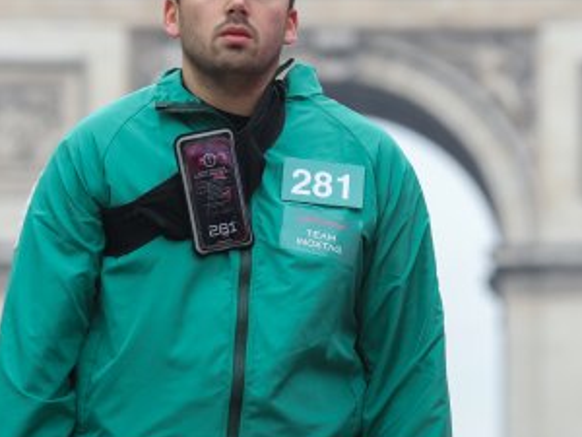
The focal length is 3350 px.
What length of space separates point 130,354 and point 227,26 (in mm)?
655

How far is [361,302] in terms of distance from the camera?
6511 mm

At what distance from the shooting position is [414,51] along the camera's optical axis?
3878 centimetres

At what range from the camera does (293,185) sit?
6441 mm

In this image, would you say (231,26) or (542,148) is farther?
(542,148)

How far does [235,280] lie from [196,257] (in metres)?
0.09

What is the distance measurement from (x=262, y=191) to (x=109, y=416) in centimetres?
54

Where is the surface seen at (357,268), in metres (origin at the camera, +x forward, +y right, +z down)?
(6.44, 0.13, 0.10)

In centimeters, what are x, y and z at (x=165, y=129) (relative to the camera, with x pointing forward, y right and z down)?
(651, -24, -17)

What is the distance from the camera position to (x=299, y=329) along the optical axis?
248 inches

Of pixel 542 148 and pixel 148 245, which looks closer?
pixel 148 245

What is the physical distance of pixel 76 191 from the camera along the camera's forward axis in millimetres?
6397

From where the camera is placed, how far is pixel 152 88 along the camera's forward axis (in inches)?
260

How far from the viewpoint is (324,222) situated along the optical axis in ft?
21.1

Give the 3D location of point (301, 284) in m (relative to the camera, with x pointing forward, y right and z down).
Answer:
(6.33, 0.02, 0.12)

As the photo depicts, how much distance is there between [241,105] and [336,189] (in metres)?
0.26

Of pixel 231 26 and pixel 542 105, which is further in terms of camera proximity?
pixel 542 105

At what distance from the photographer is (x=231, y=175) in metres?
6.38

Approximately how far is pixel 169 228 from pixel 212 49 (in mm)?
351

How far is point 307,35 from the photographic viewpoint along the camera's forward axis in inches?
1526

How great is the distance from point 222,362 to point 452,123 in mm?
32847
